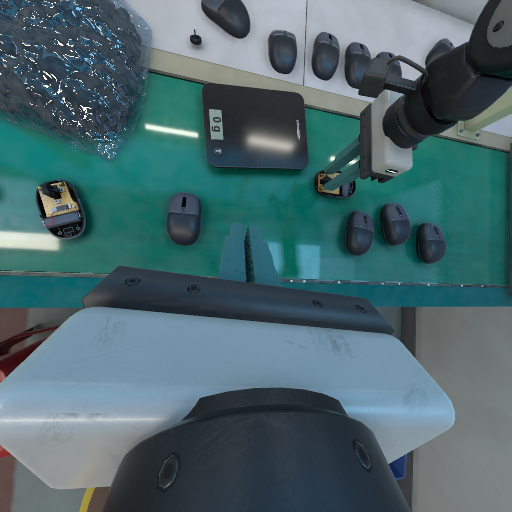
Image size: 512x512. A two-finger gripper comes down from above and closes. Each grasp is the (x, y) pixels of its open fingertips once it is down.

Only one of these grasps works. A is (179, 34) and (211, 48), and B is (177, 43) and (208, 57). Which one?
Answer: A

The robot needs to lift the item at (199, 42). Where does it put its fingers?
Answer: [[184, 40], [207, 42]]

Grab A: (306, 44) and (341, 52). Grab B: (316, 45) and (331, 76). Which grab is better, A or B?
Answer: A

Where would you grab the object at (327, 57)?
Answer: [[305, 56], [340, 63]]

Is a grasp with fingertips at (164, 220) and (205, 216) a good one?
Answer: Yes

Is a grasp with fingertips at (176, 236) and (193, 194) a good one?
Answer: No

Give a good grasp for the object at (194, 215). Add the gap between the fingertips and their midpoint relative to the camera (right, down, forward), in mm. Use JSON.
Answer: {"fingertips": [[163, 216], [206, 220]], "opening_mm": 82, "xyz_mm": [-140, -74, 356]}

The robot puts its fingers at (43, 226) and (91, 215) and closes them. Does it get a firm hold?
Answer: Yes

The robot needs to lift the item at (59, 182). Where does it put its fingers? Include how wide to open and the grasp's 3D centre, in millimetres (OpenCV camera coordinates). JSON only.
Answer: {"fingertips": [[36, 221], [95, 216]], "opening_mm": 90, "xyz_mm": [-336, -66, 320]}

